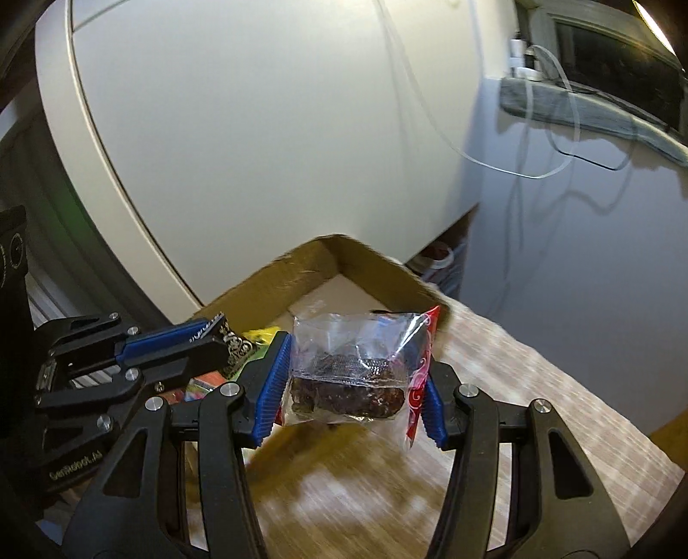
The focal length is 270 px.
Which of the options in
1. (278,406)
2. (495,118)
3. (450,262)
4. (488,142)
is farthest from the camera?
(450,262)

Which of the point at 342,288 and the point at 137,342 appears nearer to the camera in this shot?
the point at 137,342

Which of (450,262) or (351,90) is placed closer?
(351,90)

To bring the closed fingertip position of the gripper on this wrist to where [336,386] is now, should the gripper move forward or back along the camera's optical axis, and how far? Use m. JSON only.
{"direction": "back", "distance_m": 0.039}

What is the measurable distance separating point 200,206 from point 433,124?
0.371 metres

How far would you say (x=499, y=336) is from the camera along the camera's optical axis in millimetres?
216

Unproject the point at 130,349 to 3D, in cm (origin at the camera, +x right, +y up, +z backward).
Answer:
(-10.5, -3.8, -9.3)

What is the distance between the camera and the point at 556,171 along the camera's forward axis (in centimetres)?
38.5

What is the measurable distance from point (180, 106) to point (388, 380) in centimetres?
25.7

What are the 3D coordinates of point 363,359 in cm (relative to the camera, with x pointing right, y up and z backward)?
(0.7, -3.3, -9.4)

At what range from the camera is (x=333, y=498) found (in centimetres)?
14.7

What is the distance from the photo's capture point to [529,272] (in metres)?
0.573

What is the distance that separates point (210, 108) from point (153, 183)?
3.39 inches

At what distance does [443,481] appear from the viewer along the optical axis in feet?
0.461

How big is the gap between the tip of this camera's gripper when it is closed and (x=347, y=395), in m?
0.041

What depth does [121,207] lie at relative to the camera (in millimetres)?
168

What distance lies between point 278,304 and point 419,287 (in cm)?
15.3

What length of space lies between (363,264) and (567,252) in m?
0.521

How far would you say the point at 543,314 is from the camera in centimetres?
58.3

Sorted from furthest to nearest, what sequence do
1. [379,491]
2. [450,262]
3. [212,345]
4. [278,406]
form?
[450,262], [379,491], [212,345], [278,406]

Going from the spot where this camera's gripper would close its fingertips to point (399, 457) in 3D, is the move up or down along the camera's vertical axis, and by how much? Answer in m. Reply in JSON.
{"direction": "down", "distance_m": 0.106}

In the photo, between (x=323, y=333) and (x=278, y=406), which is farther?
(x=323, y=333)

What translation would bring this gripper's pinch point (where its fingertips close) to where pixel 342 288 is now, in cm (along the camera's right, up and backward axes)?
(-0.5, 1.7, -16.9)

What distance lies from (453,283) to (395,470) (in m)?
0.695

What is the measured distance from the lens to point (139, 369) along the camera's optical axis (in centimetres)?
8.2

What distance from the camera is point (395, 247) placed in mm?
461

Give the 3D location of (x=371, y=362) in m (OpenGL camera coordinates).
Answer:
(0.009, -0.033, -0.092)
